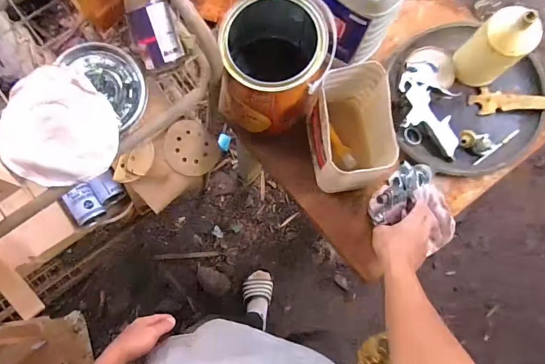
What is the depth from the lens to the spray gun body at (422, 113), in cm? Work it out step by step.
Opposite edges: (406, 61), (452, 160)
Real span parallel to the image plane ≈ 20.5 cm
Span in pixels = √((452 - 406)² + (160 - 61)²) = 109 px
Focal length ≈ 370 px
Distance from the camera = focal length · real span / span in pixels = 370 · 20.5 / 109 = 69.6 cm
